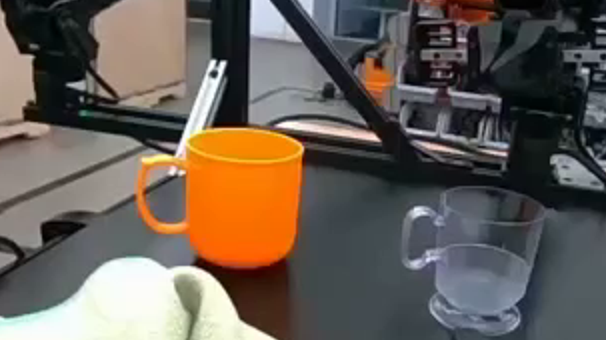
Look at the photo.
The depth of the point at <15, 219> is 274.3 centimetres.
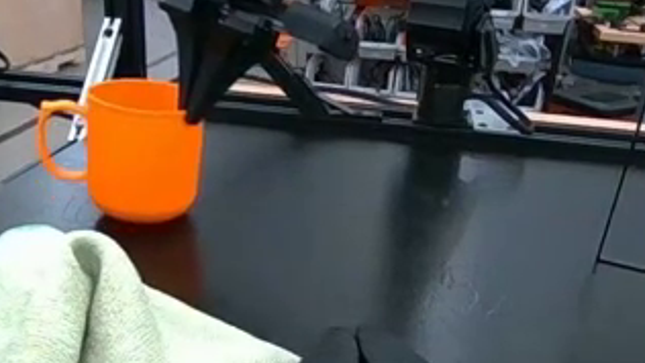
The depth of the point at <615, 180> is 66.7 centimetres.
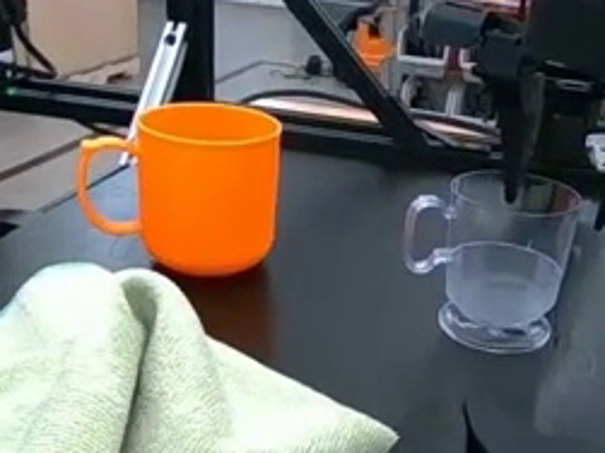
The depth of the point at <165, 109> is 50.7 centimetres.
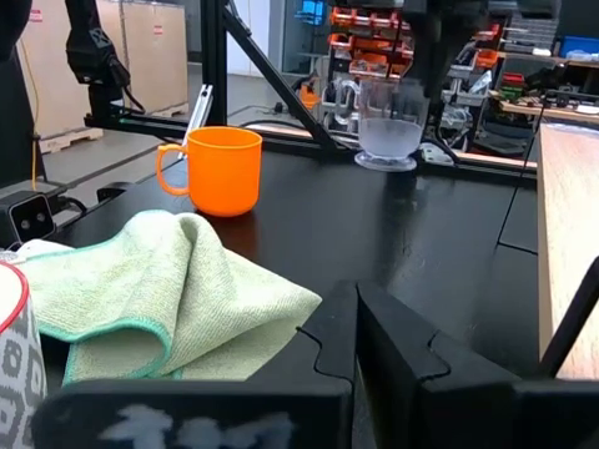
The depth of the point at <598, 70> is 336.7 centimetres.
